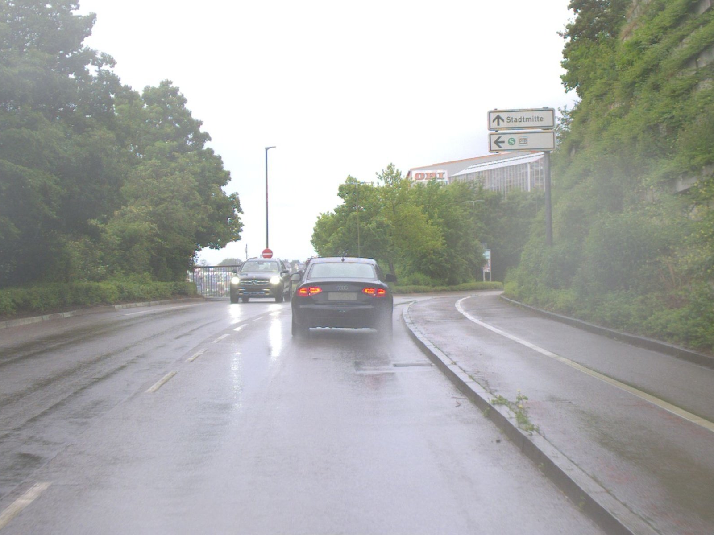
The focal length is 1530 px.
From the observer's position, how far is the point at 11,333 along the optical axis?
1050 inches

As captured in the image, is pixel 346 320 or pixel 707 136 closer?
pixel 707 136

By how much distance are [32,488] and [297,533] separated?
2.17 metres

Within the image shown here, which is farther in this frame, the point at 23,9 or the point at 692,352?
the point at 23,9

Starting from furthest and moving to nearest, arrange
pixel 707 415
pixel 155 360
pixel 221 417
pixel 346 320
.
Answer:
1. pixel 346 320
2. pixel 155 360
3. pixel 221 417
4. pixel 707 415

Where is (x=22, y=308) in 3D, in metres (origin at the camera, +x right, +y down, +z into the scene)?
(-6.78, 0.83, 30.83)

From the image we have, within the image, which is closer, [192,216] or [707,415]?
[707,415]

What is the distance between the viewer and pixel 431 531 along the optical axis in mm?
8505

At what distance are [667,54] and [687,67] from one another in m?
2.40

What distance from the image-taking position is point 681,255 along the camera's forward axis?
80.6 ft

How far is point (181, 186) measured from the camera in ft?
179

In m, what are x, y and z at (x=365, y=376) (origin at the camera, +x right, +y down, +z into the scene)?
(0.14, 1.79, 25.38)

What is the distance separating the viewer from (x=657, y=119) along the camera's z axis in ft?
91.7

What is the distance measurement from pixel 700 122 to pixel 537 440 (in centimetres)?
1618

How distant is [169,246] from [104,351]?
32683 mm

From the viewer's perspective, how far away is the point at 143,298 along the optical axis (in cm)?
4548

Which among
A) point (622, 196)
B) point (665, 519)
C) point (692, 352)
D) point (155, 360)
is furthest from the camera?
point (622, 196)

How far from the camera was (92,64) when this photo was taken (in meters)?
38.1

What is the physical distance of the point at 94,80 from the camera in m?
38.5

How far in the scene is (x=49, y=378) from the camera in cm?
1767

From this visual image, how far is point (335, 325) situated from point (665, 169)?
635 centimetres

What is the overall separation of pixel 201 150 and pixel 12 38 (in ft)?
91.9

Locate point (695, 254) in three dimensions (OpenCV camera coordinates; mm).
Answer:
(4961, -189, 22522)
